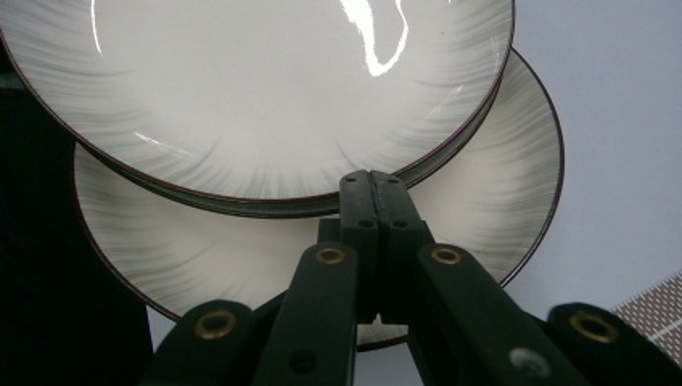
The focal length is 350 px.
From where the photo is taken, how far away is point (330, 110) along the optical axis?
0.17 metres

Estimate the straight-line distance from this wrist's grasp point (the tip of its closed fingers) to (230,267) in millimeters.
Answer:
50

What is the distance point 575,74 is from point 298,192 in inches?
6.77

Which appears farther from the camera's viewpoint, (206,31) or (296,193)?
(206,31)

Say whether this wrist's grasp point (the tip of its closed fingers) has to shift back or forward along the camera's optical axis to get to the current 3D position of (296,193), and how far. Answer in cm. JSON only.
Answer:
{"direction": "forward", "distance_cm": 2.6}

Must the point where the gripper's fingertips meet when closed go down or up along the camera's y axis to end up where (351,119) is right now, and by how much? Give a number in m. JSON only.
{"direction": "up", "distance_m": 0.041}

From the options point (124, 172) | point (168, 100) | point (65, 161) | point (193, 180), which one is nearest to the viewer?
point (124, 172)

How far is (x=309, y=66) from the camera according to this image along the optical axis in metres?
0.17

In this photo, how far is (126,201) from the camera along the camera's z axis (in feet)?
0.41

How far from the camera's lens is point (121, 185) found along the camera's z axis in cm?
13.1

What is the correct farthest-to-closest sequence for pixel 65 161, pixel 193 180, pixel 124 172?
pixel 65 161 > pixel 193 180 > pixel 124 172

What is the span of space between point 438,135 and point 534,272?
66 millimetres

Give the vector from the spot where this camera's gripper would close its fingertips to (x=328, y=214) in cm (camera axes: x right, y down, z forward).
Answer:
(-1.3, 0.1, 0.9)

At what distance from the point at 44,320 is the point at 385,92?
0.20 meters

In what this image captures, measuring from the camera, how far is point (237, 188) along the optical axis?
137 millimetres

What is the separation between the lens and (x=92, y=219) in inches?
4.37

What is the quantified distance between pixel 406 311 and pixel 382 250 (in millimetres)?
14

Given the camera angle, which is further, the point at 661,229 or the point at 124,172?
the point at 661,229

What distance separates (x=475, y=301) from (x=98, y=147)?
12.9 cm

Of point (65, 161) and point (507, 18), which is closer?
point (507, 18)

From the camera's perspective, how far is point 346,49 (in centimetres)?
17.6

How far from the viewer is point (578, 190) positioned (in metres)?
0.15

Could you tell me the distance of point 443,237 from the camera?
128mm

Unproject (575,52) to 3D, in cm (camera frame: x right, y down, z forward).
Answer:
(13.9, -8.3, 20.5)

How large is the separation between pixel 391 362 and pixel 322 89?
0.401 ft

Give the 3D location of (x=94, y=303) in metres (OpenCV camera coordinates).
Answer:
(-0.128, 0.058, 0.181)

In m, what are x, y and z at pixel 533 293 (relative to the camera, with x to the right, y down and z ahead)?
(0.071, 0.037, 0.128)
